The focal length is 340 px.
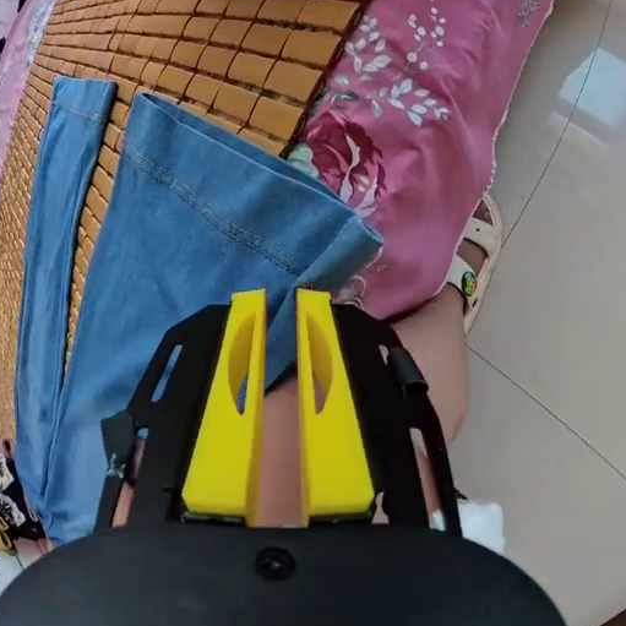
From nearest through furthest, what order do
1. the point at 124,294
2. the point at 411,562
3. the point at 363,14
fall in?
the point at 411,562 → the point at 363,14 → the point at 124,294

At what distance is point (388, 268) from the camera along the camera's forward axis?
0.245 meters

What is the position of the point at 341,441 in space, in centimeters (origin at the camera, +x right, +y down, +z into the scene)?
(0.6, 2.7, 7.1)

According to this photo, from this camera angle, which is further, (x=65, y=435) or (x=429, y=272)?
(x=65, y=435)

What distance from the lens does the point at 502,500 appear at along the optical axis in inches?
23.49

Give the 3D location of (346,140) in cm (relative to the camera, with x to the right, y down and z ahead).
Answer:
(2.0, -9.6, 17.8)

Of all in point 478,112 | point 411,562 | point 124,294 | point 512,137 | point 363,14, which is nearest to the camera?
point 411,562

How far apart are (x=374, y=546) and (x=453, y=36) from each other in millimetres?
236

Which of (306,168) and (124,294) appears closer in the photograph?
(306,168)

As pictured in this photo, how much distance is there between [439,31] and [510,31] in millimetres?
85

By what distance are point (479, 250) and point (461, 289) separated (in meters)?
0.096

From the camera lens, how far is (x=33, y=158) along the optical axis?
0.431 meters

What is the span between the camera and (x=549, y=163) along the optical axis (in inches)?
20.16

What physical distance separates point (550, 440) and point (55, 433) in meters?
0.858

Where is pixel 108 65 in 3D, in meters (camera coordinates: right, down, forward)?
(-0.222, -0.275, 0.275)

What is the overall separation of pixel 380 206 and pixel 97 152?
0.299 metres

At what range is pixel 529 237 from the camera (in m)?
0.548

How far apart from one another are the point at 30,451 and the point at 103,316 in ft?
1.886

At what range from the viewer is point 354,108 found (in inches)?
6.65

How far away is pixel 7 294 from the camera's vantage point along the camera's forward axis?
0.573 metres

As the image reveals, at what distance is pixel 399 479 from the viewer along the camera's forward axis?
0.212ft

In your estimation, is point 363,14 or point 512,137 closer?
point 363,14

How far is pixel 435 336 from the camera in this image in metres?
0.355
